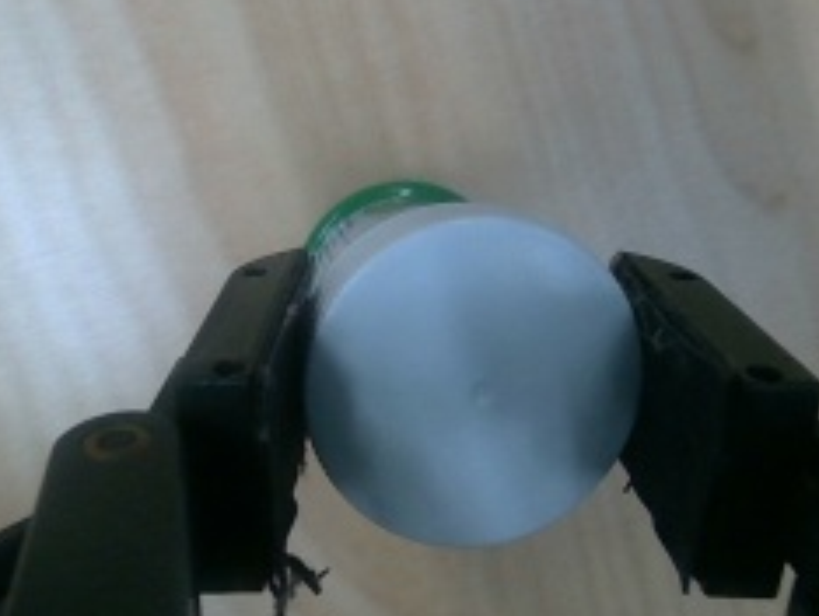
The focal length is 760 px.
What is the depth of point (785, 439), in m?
0.073
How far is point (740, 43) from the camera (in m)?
0.149
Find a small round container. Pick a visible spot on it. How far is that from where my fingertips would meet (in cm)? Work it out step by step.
Where the fingertips would meet: at (443, 337), depth ≈ 11.2 cm
Small round container: at (470, 390), depth ≈ 8.6 cm
Forward = object depth − fingertip depth = 8.6 − 11.2 = -2.6 cm
Right of the fingertips ≈ 0.1 cm
Down from the fingertips ≈ 0.4 cm
Straight-line distance = √(forward² + right² + down²) = √((-2.6)² + 0.1² + 0.4²) = 2.6 cm
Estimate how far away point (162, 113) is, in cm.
14.0
